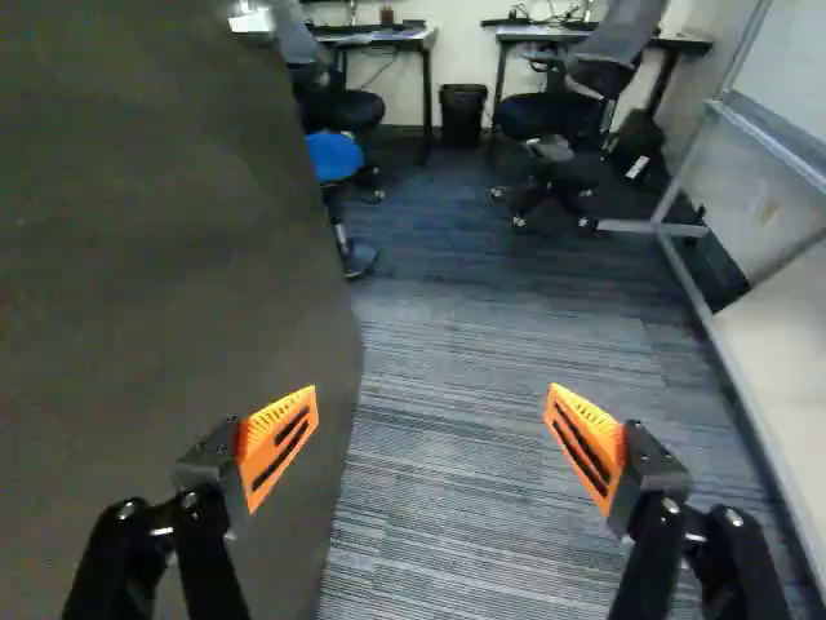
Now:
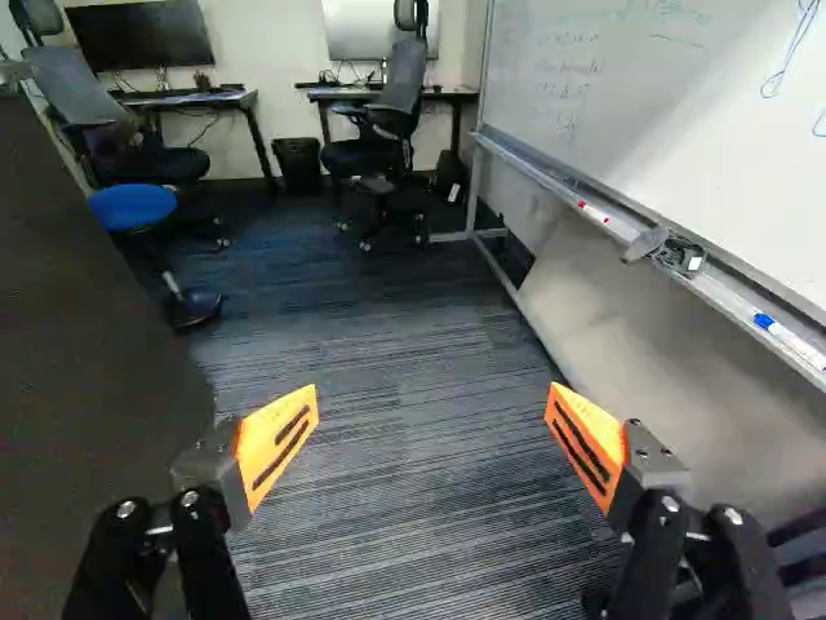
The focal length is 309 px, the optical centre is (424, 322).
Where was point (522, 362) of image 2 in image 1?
[699, 414]
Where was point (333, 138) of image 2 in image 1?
[507, 88]
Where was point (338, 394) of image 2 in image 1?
[473, 387]
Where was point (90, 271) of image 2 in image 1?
[308, 239]
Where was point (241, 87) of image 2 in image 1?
[423, 24]
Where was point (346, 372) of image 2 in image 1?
[485, 365]
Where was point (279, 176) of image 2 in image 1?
[438, 126]
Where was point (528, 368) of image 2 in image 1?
[706, 425]
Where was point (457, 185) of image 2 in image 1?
[645, 158]
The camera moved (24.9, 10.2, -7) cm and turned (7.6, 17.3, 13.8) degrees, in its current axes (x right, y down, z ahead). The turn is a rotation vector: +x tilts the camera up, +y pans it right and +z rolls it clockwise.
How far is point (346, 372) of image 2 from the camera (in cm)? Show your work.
Match in image 1: (485, 365)
Lens distortion: small
Corrected for the turn = (485, 365) rotated by (-7.6, -17.3, -13.8) degrees = (405, 402)
Shift in x = 405 - 346 = 59 px
Pixels from centre = 405 - 424 = -19 px
Depth = (focal length * move right - pixels from centre * move ahead) / shift = (309 * 24.9 - (-19) * (-7)) / 59 = (7694.1 - 133) / 59 = 7561.1 / 59 = 128.2 cm
